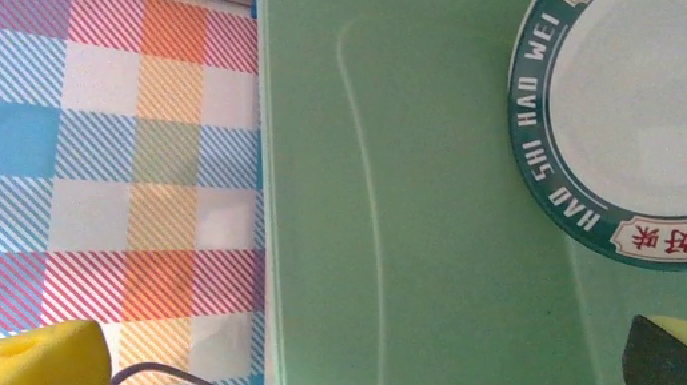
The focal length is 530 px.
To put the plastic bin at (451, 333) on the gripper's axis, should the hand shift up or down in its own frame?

Down.

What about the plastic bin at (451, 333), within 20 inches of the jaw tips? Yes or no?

Yes.

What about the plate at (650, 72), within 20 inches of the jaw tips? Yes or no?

Yes.

